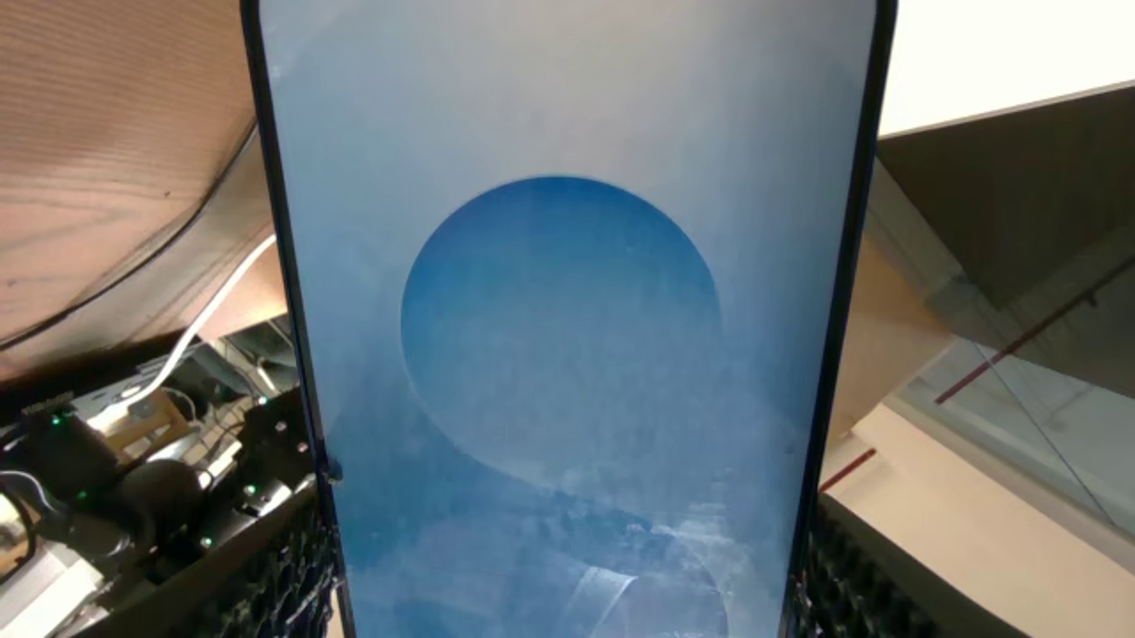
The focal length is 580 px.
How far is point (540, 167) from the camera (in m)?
0.07
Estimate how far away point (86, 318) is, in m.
0.43
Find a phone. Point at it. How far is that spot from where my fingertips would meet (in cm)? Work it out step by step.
Where the fingertips would meet: pixel (565, 523), depth ≈ 9.5 cm
Phone: pixel (570, 171), depth ≈ 7.1 cm
Forward = object depth - fingertip depth = 7.1 - 9.5 = -2.4 cm
Right of the fingertips ≈ 0.1 cm
Down from the fingertips ≈ -5.2 cm
Distance = sqrt(forward^2 + right^2 + down^2) = sqrt((-2.4)^2 + 0.1^2 + (-5.2)^2) = 5.7 cm
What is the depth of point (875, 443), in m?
2.99
